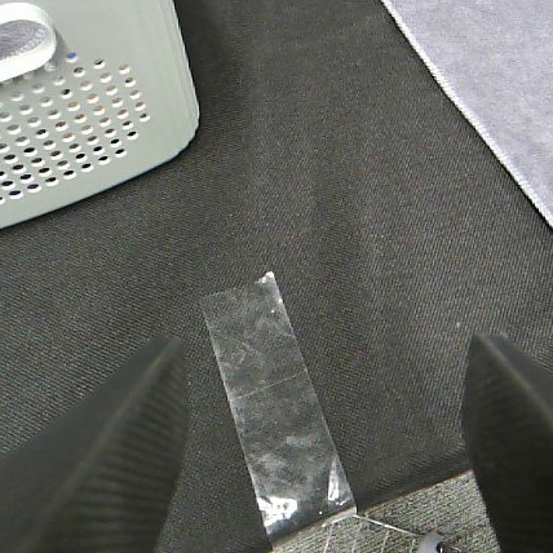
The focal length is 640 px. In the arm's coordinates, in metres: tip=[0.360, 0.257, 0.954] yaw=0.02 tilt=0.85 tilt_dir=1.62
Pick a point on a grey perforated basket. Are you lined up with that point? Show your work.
Grey perforated basket: at (88, 110)
Going straight down, the gripper lands at: (326, 488)
Error right in the image ~ -0.124 m
Error up in the image ~ 0.175 m
Image right, in the arm's axes = (cos(yaw), sin(yaw)) = (cos(0.02), sin(0.02)) = (1.000, 0.020)
Image up, in the arm's axes = (-sin(yaw), cos(yaw)) = (-0.020, 1.000)
Move = error right * image right + error up * image up = -0.124 * (1.000, 0.020) + 0.175 * (-0.020, 1.000) = (-0.128, 0.173) m
New position = tip + move = (0.360, 0.257) + (-0.128, 0.173) = (0.232, 0.430) m
Length of the move = sqrt((-0.128)**2 + 0.173**2) = 0.215 m
Lined up (within 0.02 m)? 0.215 >= 0.02, so no
